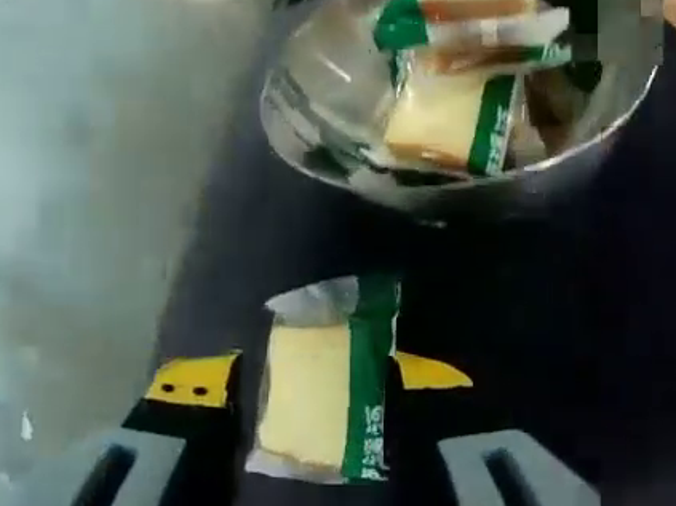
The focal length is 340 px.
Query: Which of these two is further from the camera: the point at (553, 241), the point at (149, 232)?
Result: The point at (149, 232).
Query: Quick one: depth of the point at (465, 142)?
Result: About 7.2 inches.
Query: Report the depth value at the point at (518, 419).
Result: About 6.8 inches.
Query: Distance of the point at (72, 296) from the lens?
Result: About 11.0 inches.
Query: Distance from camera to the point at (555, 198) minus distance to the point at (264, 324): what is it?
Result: About -3.8 inches.
